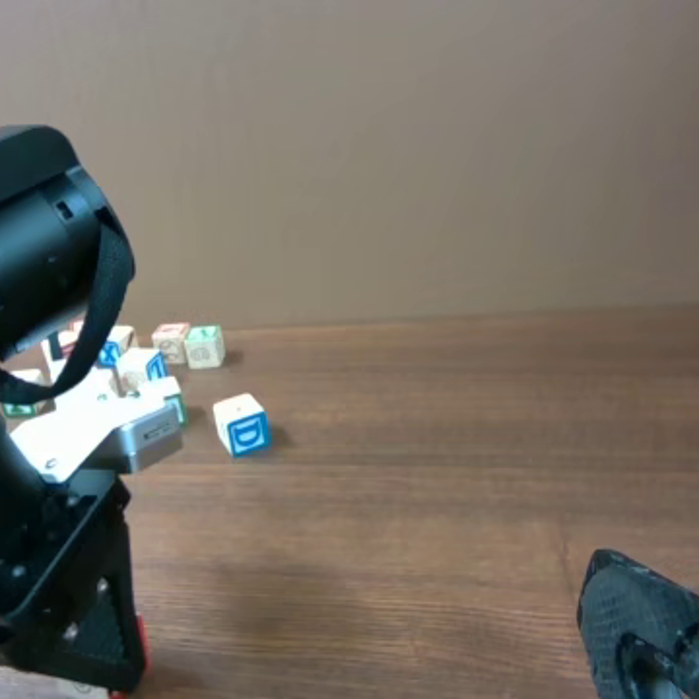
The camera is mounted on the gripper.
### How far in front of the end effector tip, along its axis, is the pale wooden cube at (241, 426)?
About 31.4 cm along the axis.

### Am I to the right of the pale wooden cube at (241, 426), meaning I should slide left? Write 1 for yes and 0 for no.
1

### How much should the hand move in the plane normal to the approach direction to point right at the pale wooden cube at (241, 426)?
The gripper should go 2.8 cm left and 16.6 cm down.

